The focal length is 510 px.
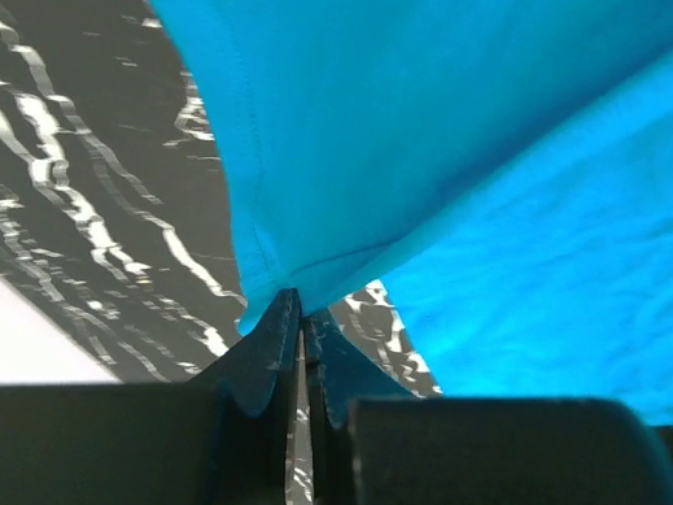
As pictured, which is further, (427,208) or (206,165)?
(206,165)

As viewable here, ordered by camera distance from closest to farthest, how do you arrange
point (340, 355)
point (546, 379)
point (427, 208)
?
point (340, 355)
point (427, 208)
point (546, 379)

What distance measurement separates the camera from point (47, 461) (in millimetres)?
30

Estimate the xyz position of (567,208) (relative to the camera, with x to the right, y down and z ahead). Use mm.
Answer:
(89, -17, 198)

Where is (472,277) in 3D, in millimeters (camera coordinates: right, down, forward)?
(61, 11, 230)

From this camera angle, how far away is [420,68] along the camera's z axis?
0.572ft

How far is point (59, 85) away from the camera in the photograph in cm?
21.8

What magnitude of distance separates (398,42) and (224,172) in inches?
3.79

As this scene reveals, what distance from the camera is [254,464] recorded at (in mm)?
50

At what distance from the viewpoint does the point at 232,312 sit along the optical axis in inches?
11.29

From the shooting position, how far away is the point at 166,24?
0.188m

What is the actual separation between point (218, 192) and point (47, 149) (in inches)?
3.67

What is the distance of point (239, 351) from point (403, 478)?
0.068 meters

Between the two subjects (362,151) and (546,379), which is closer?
(362,151)

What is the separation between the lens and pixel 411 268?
23.5cm

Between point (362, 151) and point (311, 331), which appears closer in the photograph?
point (311, 331)

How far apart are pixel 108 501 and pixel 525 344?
0.801 feet

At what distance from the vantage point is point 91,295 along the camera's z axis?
0.311 m

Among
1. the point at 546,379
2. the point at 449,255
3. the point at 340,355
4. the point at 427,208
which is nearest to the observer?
the point at 340,355

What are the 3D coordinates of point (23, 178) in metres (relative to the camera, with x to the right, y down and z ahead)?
(-0.168, -0.040, 0.261)

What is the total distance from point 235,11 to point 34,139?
0.444ft

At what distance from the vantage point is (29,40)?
0.681 ft

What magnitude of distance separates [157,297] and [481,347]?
0.184 m
